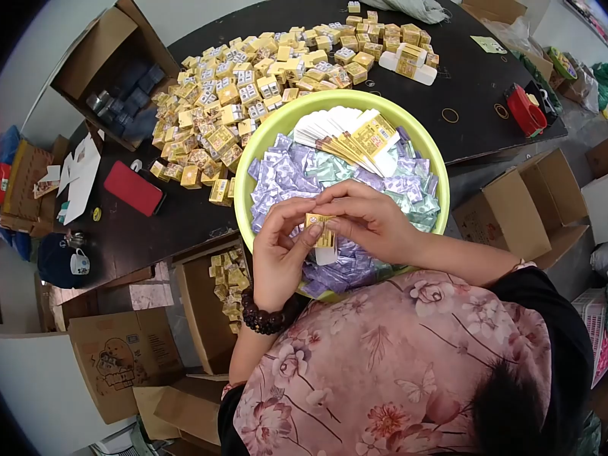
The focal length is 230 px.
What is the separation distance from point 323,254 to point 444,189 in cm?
23.4

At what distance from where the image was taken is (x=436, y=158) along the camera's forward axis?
1.103ft

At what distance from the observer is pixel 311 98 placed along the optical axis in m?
0.35

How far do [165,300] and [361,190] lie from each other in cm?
142.4

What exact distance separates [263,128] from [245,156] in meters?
0.06

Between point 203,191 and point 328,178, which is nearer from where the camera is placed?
point 328,178

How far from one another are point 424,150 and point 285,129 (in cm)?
25.1

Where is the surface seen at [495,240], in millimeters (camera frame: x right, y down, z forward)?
(717, 45, 659)

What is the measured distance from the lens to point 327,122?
35.9 centimetres

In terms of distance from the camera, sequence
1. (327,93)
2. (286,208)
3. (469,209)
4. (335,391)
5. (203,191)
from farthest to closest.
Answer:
(469,209) → (203,191) → (327,93) → (286,208) → (335,391)

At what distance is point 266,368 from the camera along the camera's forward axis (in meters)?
0.23

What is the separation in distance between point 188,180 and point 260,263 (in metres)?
0.37

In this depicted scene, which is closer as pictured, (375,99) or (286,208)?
(286,208)

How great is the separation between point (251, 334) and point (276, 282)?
104 mm

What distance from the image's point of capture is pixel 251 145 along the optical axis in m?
0.37

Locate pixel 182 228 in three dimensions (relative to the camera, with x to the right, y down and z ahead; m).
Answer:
(-0.300, -0.001, 0.521)

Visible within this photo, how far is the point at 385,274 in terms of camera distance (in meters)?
0.35

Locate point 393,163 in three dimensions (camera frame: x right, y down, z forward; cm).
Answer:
(15.3, -11.3, 37.2)

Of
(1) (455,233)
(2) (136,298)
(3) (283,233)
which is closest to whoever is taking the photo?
(3) (283,233)

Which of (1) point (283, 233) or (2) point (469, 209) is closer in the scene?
(1) point (283, 233)

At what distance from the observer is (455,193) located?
98.0cm

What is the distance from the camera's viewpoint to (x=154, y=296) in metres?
1.22

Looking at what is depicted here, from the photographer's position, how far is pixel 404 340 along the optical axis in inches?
7.15
